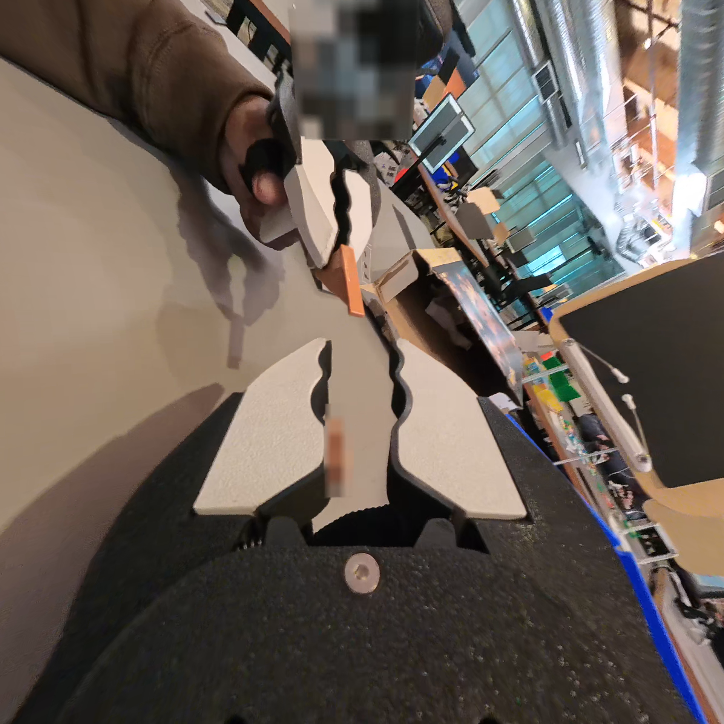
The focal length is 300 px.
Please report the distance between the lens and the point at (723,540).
approximately 46.8 in

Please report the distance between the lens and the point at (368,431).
approximately 11.1 in

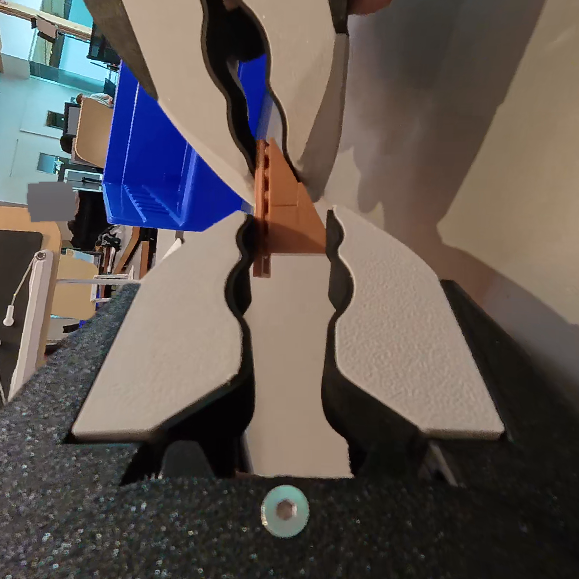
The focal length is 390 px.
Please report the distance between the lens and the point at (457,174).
approximately 5.6 in

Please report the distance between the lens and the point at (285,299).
approximately 10.0 in

